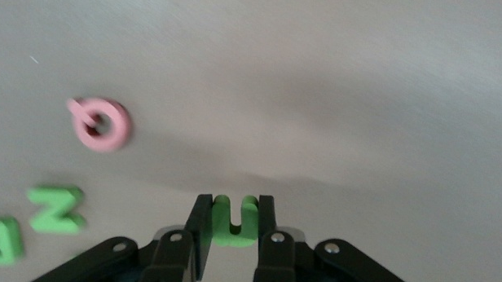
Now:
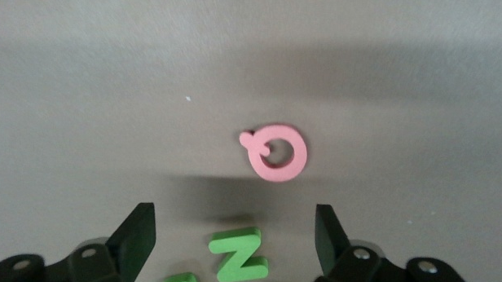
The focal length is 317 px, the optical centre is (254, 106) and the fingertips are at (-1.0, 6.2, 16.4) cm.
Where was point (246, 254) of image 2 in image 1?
[61, 210]
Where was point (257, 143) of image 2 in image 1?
[82, 111]
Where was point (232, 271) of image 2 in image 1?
[47, 223]
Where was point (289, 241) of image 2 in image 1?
[105, 206]
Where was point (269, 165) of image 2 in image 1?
[92, 134]
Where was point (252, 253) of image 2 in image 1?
[68, 210]
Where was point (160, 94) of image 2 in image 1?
[7, 48]
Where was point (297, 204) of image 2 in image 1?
[114, 174]
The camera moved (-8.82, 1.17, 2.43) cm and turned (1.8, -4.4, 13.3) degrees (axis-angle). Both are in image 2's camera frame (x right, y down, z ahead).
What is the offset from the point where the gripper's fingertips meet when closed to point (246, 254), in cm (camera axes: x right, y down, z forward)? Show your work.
Same point in image 1: (61, 210)
Lens distortion: small
Without the rotation = (61, 210) rotated by (-1.8, 4.4, -13.3) degrees = (119, 255)
Disparity in x = 119 − 246 = -127 px
Pixels from centre = 119 − 254 = -135 px
Depth = (focal length × move right − pixels from centre × move ahead) / disparity = (317 × (-8.82) − (-135) × 2.43) / (-127) = (-2795.94 − (-328.05)) / (-127) = -2467.89 / (-127) = 19.4 cm
Right of the camera = (x − centre x) × depth / focal length = (246 − 254) × 19.4 / 317 = -0.5 cm
Down from the camera = (y − centre y) × depth / focal length = (254 − 106) × 19.4 / 317 = 9.1 cm
Offset = (right, down, depth) − fingertips = (-0.5, 9.1, 19.4) − (-1.0, 6.2, 16.4) = (0.5, 2.9, 3.0) cm
Would closing now pinch that exact spot? no
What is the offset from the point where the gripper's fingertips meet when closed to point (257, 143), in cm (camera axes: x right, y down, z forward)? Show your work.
Same point in image 1: (82, 111)
Lens distortion: small
Without the rotation = (82, 111) rotated by (-1.8, 4.4, -13.3) degrees = (118, 156)
Disparity in x = 118 − 257 = -139 px
Pixels from centre = 118 − 254 = -136 px
Depth = (focal length × move right − pixels from centre × move ahead) / disparity = (317 × (-8.82) − (-136) × 2.43) / (-139) = (-2795.94 − (-330.48)) / (-139) = -2465.46 / (-139) = 17.7 cm
Right of the camera = (x − centre x) × depth / focal length = (257 − 254) × 17.7 / 317 = 0.2 cm
Down from the camera = (y − centre y) × depth / focal length = (143 − 106) × 17.7 / 317 = 2.1 cm
Offset = (right, down, depth) − fingertips = (0.2, 2.1, 17.7) − (-1.0, 6.2, 16.4) = (1.2, -4.1, 1.3) cm
Would closing now pinch that exact spot? no
